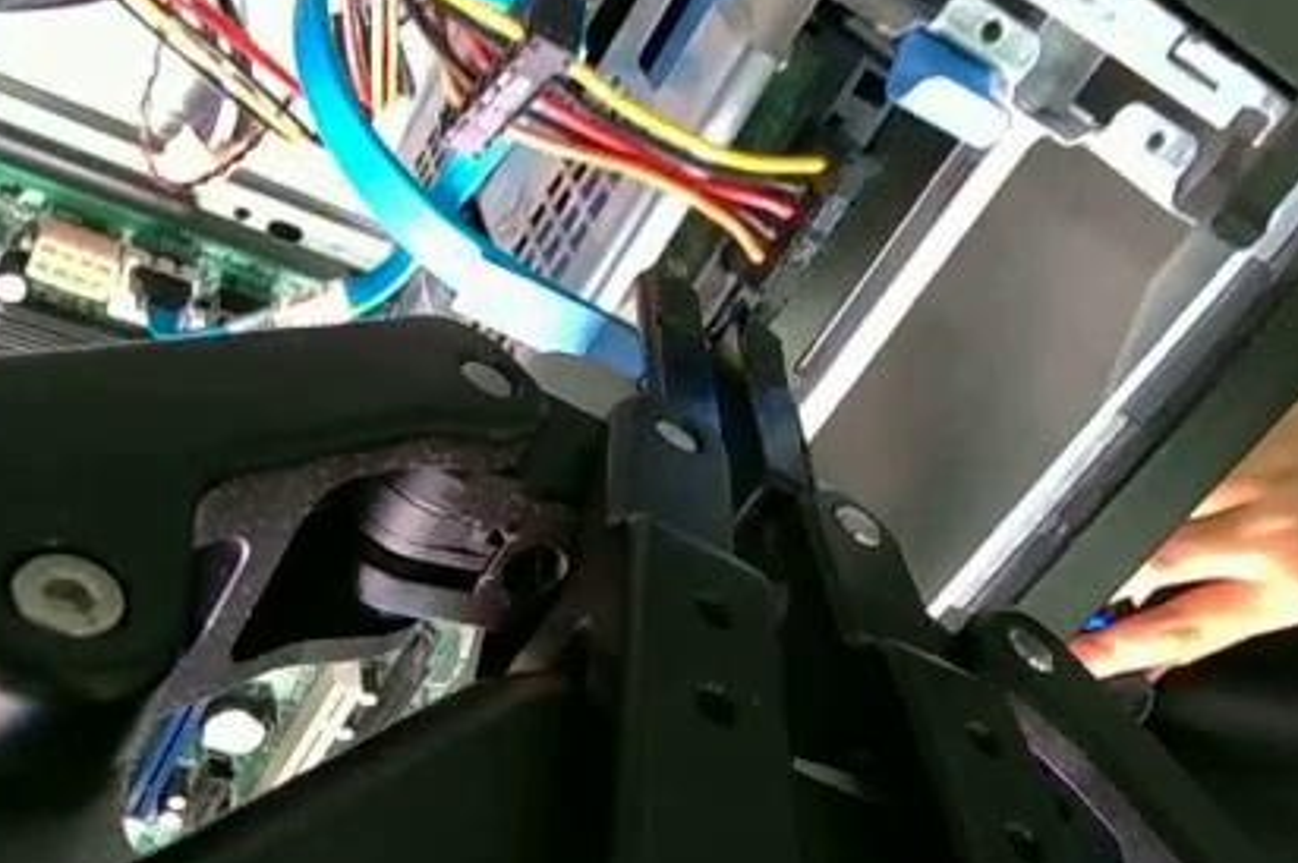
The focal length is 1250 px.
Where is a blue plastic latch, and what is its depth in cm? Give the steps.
Pixel: (943, 83)
Endpoints: (897, 59), (1009, 123)
Size in pixels = sqrt((1009 - 897)^2 + (123 - 59)^2) = 129 px
True size: about 1.8 cm
Depth = focal length * true size / size in pixels = 1250 * 1.8 / 129 = 17.4 cm
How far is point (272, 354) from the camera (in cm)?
10.0
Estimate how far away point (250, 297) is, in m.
0.320
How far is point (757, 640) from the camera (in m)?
0.093
